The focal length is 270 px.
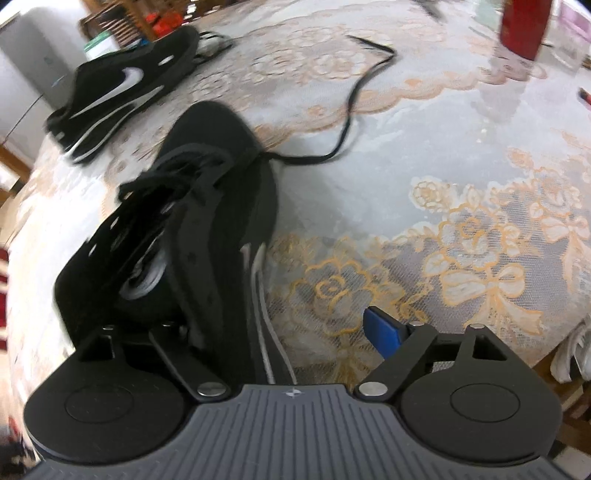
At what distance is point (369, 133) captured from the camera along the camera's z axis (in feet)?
0.77

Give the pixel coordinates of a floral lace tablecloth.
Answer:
(462, 222)

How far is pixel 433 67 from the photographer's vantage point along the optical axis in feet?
0.83

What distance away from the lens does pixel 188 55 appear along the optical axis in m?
0.32

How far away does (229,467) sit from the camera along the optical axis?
3.3 cm

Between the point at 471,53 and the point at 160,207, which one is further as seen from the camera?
the point at 471,53

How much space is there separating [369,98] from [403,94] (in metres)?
0.04

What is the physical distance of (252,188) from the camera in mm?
164

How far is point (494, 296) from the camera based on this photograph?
0.16 m

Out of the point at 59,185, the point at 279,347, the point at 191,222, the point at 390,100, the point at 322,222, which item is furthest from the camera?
the point at 59,185

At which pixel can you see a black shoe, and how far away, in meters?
[206, 207], 0.127 meters

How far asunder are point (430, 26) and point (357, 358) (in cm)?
46.6

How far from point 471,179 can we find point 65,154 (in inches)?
20.50

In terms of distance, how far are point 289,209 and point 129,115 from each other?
0.32 metres

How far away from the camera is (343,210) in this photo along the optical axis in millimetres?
210

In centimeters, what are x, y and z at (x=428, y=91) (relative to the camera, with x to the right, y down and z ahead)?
(14.6, -16.2, 24.1)

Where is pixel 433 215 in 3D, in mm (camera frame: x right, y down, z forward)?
(108, -19, 192)

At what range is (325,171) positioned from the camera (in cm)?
22.7

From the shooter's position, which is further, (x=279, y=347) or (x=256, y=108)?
(x=256, y=108)
